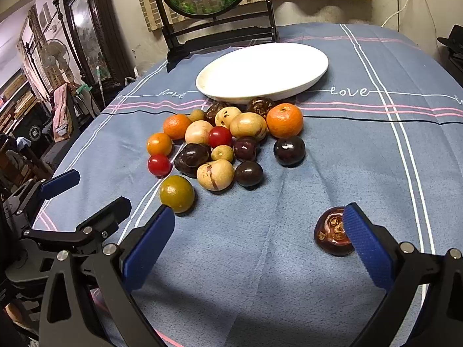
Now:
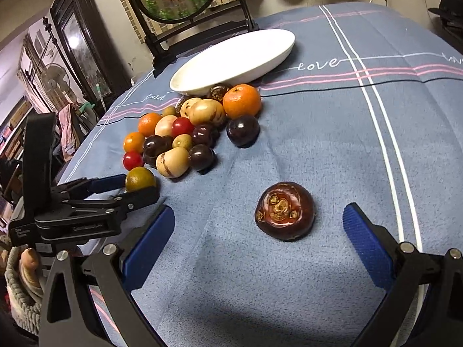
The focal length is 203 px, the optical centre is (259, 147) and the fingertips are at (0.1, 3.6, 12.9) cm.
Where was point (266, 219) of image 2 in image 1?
[328, 239]
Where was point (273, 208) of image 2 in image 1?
[334, 229]
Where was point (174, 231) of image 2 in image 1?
[226, 246]
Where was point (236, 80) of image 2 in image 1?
[276, 96]
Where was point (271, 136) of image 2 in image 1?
[316, 160]
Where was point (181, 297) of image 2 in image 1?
[248, 312]
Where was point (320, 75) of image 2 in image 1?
[353, 103]
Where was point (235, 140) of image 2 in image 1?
[283, 160]
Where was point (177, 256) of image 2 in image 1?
[237, 273]
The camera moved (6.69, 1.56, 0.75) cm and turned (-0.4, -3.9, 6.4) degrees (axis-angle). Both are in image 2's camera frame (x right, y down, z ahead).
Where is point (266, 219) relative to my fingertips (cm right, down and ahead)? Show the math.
Match in image 1: (328, 239)
Lens distortion: too large to triangulate
Depth by eye ≈ 13.0 cm
Right of the camera ≈ 0.5 cm
Down from the camera ≈ 4.8 cm
Offset = (right, down, depth) - fingertips = (0.5, 4.8, 13.0) - (0.1, 3.6, 12.9) = (0.4, 1.2, 0.1) cm
If I closed now, would that point be between the fingertips? maybe
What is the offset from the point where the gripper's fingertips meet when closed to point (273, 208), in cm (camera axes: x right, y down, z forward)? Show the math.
Match in image 1: (334, 229)
Lens distortion: too large to triangulate
Depth by eye ≈ 13.3 cm
Right of the camera = (x - centre x) × depth / focal length = (273 - 259) × 13.3 / 203 = 0.9 cm
Down from the camera = (y - centre y) × depth / focal length = (208 - 147) × 13.3 / 203 = 4.0 cm
Offset = (right, down, depth) - fingertips = (0.9, 4.0, 13.3) - (0.1, 3.6, 12.9) = (0.8, 0.4, 0.4) cm
If I closed now, would that point be between the fingertips? yes
